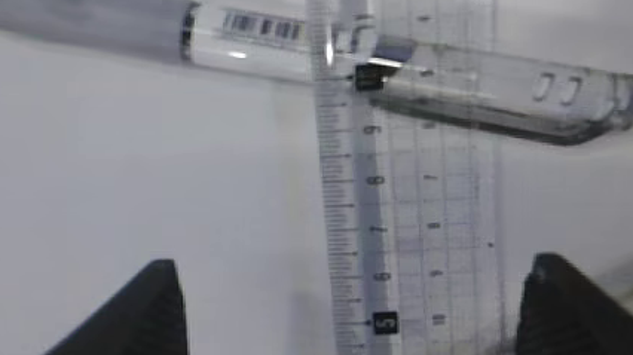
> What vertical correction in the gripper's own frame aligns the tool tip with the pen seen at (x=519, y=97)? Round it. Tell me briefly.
Move the gripper 2 cm up.
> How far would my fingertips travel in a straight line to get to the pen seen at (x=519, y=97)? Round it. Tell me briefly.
I estimate 5 cm.
